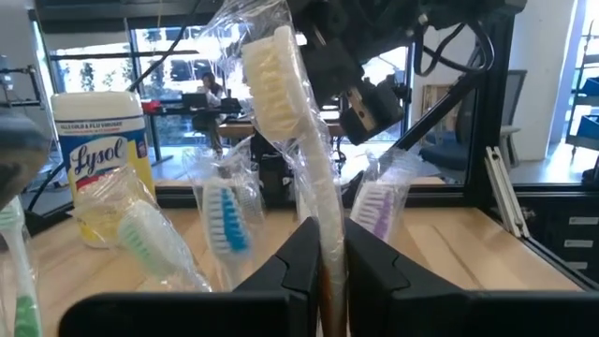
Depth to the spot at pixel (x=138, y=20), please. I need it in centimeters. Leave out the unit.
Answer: 440.8
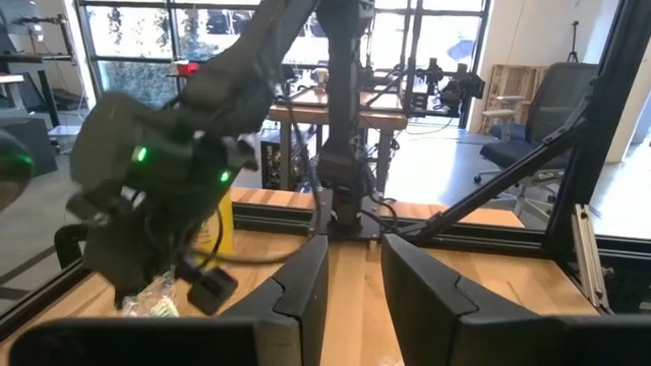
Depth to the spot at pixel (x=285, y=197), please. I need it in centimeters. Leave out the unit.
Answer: 75.3
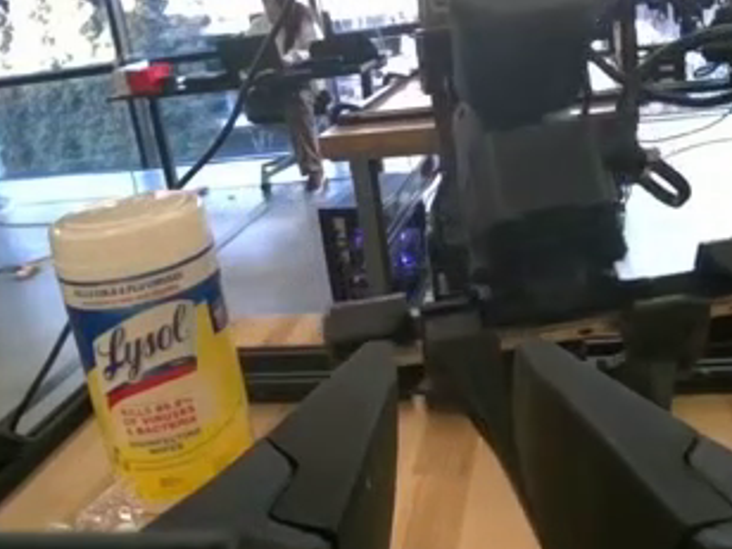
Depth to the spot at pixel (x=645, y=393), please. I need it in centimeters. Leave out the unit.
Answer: 28.1
